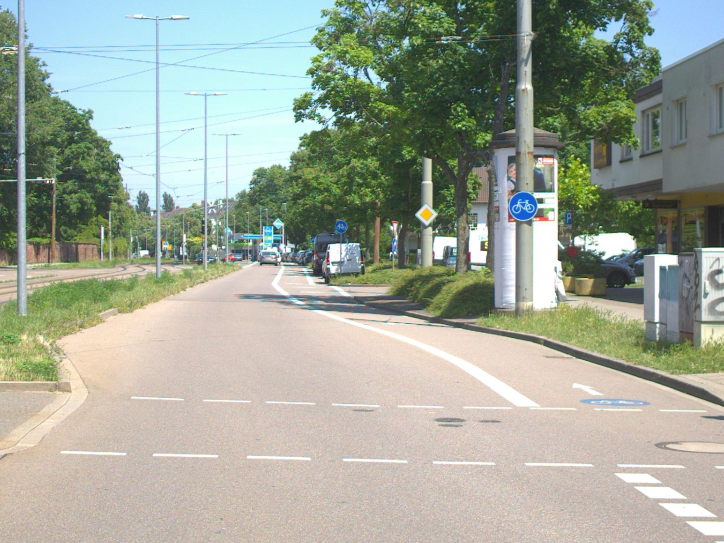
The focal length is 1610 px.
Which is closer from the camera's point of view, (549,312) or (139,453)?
(139,453)

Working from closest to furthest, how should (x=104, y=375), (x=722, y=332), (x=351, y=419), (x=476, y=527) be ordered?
(x=476, y=527) → (x=351, y=419) → (x=104, y=375) → (x=722, y=332)

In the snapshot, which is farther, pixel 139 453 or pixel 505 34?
pixel 505 34

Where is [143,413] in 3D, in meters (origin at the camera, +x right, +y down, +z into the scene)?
(-2.09, 1.35, 15.29)

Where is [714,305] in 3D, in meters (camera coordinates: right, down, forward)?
(4.74, 0.46, 21.70)

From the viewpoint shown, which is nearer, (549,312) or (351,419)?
(351,419)

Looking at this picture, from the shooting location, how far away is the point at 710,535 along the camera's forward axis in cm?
931

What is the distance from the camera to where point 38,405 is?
15.6 m

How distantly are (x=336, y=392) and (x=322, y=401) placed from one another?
3.85 feet

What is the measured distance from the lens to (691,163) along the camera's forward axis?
4760cm

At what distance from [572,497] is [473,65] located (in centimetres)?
3065

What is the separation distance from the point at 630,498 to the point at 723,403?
24.3ft

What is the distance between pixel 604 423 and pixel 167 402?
4398 millimetres

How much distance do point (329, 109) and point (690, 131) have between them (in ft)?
35.5

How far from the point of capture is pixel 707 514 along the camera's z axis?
1014cm

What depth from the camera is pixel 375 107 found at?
46232mm

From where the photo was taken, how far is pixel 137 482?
35.8 ft

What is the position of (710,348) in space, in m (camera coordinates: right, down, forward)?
(4.70, 1.03, 21.74)

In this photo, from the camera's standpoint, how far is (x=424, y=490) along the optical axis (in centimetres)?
1089

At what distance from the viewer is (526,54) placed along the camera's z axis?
3955 centimetres

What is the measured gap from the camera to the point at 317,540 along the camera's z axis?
887cm

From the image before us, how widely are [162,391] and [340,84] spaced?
31313mm

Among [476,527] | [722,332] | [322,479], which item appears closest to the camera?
[476,527]
